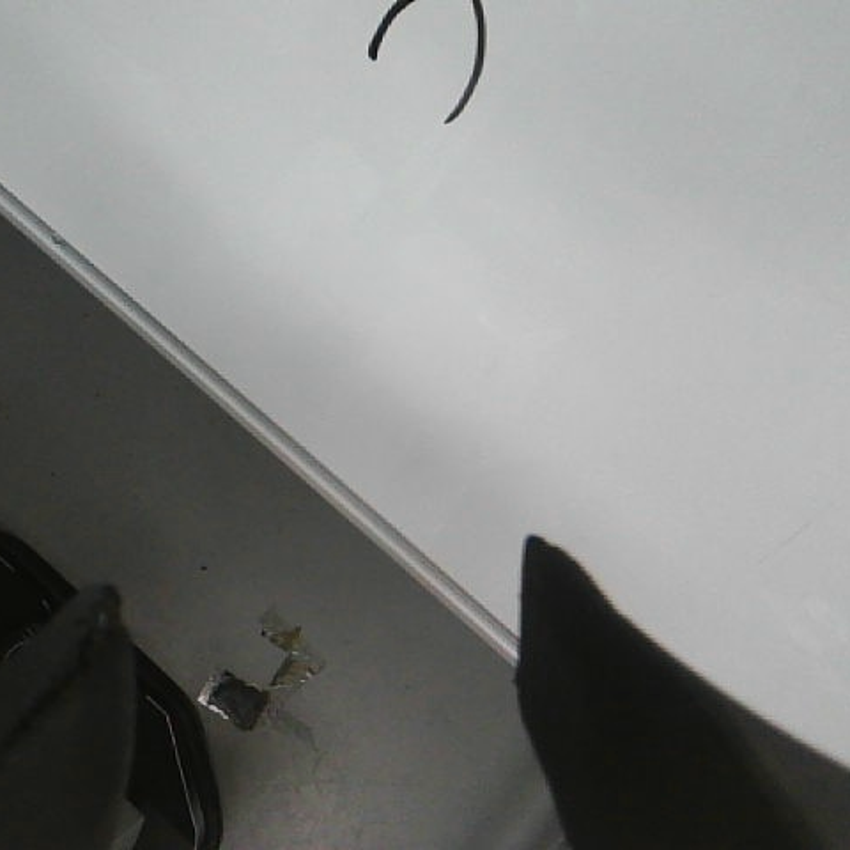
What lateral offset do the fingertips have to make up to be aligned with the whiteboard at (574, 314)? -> right: 9.6 cm
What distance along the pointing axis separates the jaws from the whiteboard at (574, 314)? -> 23.2 cm
